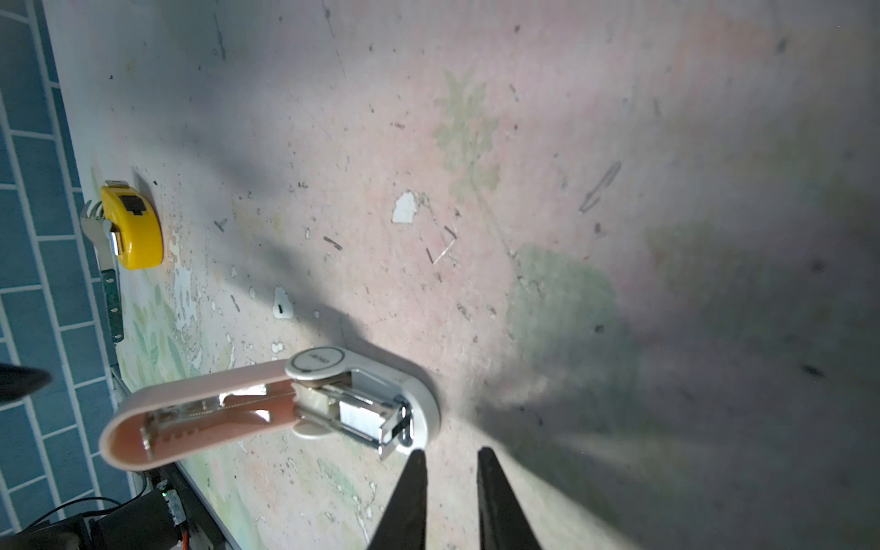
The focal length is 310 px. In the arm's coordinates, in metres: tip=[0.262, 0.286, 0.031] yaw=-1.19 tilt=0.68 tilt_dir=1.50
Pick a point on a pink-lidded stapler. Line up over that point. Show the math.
Pink-lidded stapler: pixel (325, 392)
Going straight down, the gripper lands at: (472, 434)
Error right in the picture ~ -0.048 m
Error up in the picture ~ 0.011 m
Picture right, in the arm's axes = (cos(yaw), sin(yaw)) = (cos(-1.19), sin(-1.19)) = (0.372, -0.928)
Picture up, in the arm's axes = (-sin(yaw), cos(yaw)) = (0.928, 0.372)
Move = error right * picture right + error up * picture up = -0.048 * (0.372, -0.928) + 0.011 * (0.928, 0.372) = (-0.008, 0.049) m
Target = tip + move = (0.262, 0.286) + (-0.008, 0.049) = (0.254, 0.335) m
Distance to move = sqrt((-0.008)**2 + 0.049**2) = 0.050 m
Already lined up (within 0.02 m)? 0.050 >= 0.02, so no
